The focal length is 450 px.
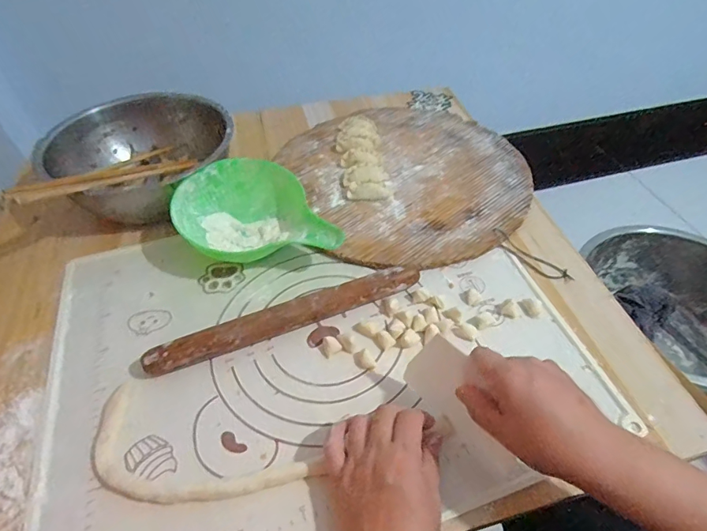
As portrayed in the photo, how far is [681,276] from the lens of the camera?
2.293 ft

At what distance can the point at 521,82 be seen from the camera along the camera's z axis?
5.336ft

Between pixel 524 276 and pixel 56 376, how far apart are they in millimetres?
485

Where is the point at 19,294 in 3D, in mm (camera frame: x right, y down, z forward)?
(-369, 32, 533)

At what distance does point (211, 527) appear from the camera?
0.35m

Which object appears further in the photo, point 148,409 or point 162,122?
point 162,122

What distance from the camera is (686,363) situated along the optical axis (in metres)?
0.65

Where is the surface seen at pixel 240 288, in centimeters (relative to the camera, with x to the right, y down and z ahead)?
(-12.4, 2.5, 51.5)

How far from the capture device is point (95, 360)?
0.46m

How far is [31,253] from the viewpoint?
580 millimetres

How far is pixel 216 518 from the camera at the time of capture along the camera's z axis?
353mm

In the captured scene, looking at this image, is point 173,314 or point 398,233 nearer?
point 173,314

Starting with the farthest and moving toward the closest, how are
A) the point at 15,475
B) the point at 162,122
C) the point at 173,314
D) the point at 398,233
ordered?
the point at 162,122
the point at 398,233
the point at 173,314
the point at 15,475

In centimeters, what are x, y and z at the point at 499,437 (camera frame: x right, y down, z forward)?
(10.7, 12.4, 32.1)

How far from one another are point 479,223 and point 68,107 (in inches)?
36.52

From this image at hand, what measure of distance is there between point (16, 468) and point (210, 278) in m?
0.23

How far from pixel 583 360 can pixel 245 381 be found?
1.077 ft

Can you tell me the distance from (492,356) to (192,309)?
0.32 m

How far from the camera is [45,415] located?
42.2 centimetres

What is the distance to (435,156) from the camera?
2.151 ft

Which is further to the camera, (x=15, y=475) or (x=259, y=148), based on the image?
(x=259, y=148)

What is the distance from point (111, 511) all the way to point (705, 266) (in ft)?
2.68

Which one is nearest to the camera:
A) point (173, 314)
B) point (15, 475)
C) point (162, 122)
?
point (15, 475)
